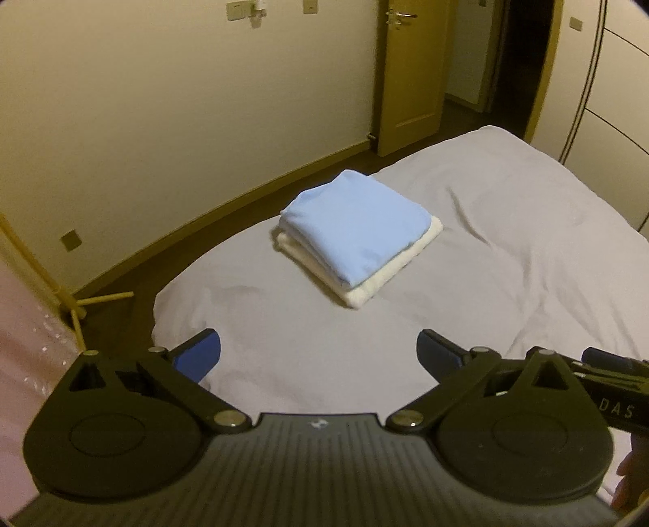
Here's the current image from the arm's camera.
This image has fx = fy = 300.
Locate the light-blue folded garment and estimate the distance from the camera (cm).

357,229, 59 centimeters

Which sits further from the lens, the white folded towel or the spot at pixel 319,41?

The spot at pixel 319,41.

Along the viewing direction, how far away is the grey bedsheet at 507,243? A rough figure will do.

Approximately 68 centimeters.

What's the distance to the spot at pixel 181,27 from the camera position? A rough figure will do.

Approximately 83 centimeters.

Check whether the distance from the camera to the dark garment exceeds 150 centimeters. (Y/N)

This image doesn't seem to have a dark garment in it.

